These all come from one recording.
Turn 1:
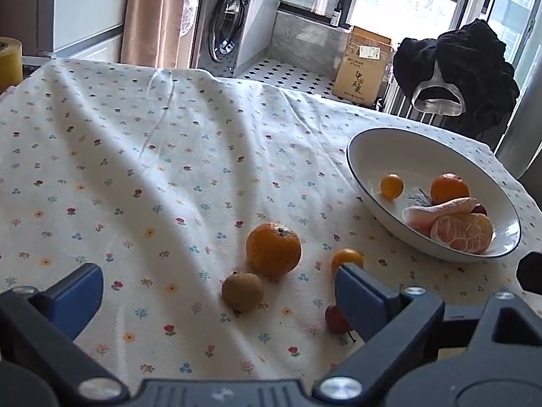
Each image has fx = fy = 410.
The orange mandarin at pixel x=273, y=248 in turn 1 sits 27.8 cm from the camera.
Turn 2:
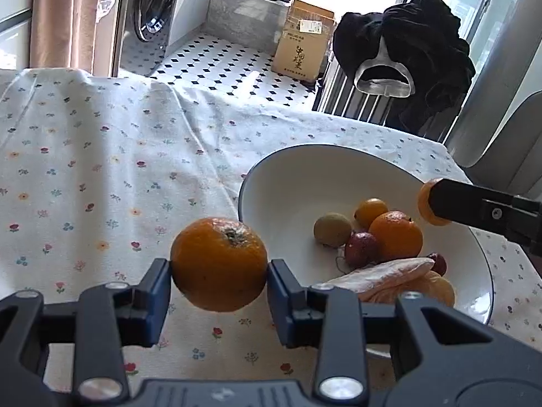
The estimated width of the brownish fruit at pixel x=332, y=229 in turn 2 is 3.0 cm.
